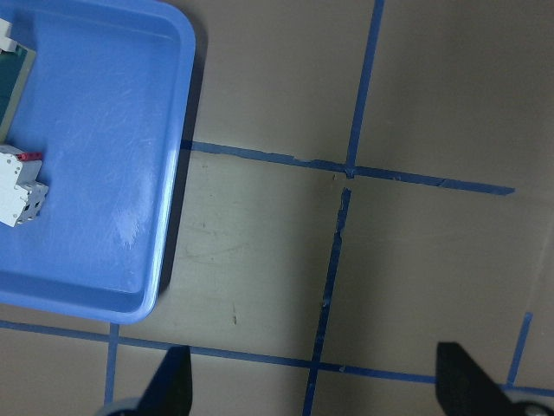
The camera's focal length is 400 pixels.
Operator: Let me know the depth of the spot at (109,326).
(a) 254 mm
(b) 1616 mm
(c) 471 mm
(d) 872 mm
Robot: c
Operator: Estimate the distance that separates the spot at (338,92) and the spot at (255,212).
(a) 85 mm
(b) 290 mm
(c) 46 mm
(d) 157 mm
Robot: d
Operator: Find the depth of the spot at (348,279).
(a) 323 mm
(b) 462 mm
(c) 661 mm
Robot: b
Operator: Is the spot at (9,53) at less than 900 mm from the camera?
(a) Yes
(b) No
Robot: a
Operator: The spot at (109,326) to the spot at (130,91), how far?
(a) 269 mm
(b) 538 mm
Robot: a
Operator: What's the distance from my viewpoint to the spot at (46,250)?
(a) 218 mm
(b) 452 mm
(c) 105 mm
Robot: b
